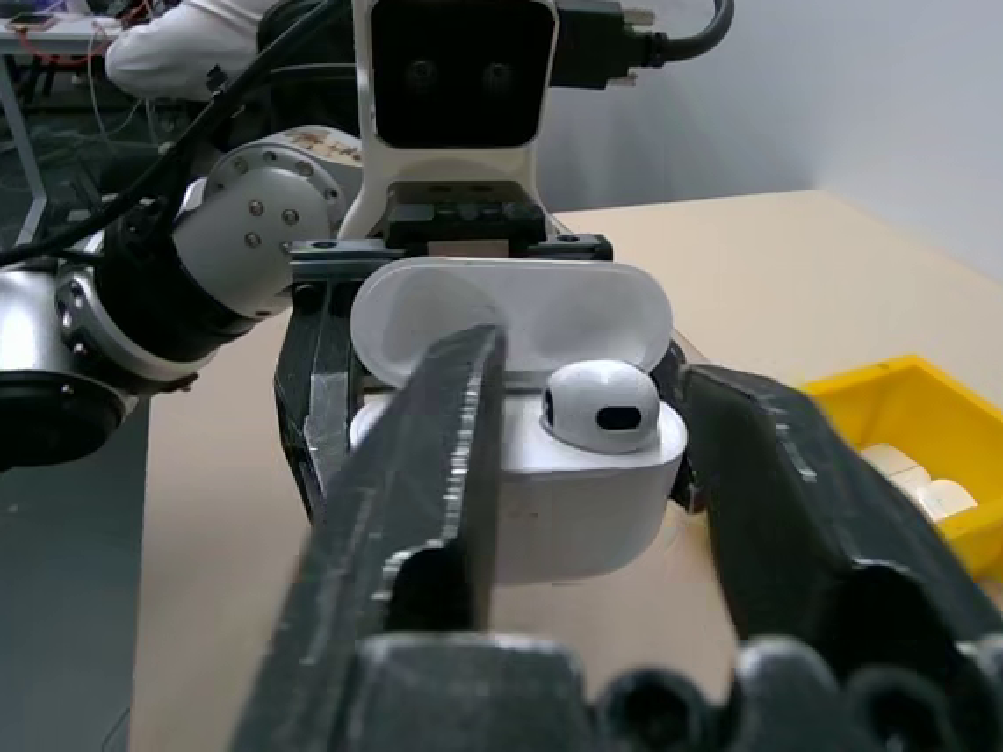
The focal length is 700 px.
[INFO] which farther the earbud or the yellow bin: The yellow bin.
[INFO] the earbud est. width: 0.018m.
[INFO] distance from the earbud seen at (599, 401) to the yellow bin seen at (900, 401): 0.364m.
